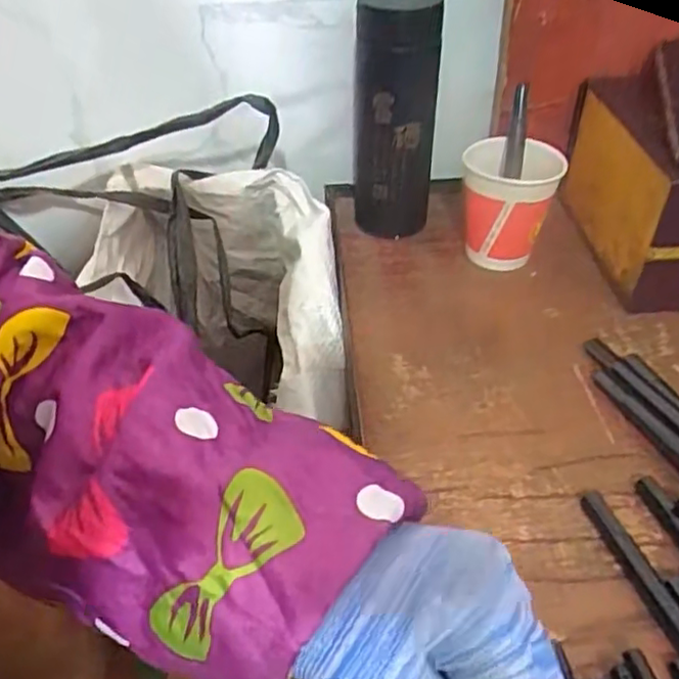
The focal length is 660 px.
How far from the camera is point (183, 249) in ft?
1.907

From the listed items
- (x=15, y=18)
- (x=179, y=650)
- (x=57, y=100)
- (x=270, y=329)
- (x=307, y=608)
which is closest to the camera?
(x=307, y=608)

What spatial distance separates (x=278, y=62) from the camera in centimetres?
59.7

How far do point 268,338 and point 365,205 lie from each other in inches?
6.35

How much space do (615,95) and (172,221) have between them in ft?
1.295

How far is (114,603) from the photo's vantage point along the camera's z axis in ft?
0.748

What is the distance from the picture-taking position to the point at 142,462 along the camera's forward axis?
223 mm

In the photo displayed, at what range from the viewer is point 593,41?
1.883ft

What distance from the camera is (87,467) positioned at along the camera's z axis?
0.239 metres

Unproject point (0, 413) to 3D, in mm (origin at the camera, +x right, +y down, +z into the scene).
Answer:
(-131, 29, 252)

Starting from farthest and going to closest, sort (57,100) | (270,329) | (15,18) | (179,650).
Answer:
1. (270,329)
2. (57,100)
3. (15,18)
4. (179,650)

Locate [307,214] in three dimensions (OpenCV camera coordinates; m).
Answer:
(-0.027, -0.105, 0.555)

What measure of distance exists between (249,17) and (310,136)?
12.5cm

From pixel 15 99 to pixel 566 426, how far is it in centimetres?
52.9

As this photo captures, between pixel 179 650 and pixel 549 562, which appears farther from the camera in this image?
pixel 549 562

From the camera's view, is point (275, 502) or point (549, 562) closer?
point (275, 502)

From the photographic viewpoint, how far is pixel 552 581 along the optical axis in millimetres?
339

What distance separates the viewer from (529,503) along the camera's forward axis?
0.377 m

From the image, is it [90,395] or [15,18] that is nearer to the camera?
[90,395]

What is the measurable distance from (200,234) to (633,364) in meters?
0.365

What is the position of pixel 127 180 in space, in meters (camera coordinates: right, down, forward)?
(-0.195, -0.146, 0.603)

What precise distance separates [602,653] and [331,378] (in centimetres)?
25.5

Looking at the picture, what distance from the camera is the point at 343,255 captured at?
56.6cm
